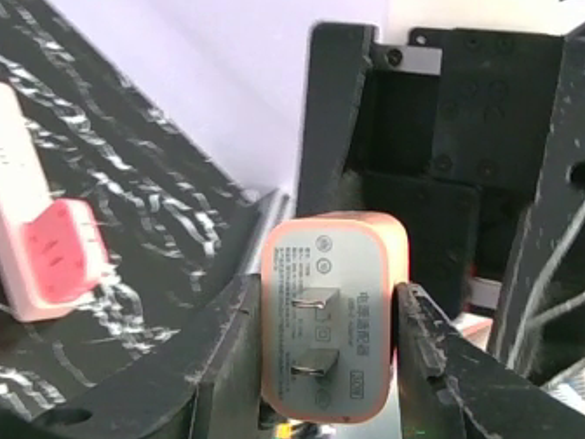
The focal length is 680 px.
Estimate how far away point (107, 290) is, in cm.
56.6
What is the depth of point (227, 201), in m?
0.770
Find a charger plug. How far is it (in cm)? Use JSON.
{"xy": [333, 321], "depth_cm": 13.7}
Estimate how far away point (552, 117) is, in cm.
19.7
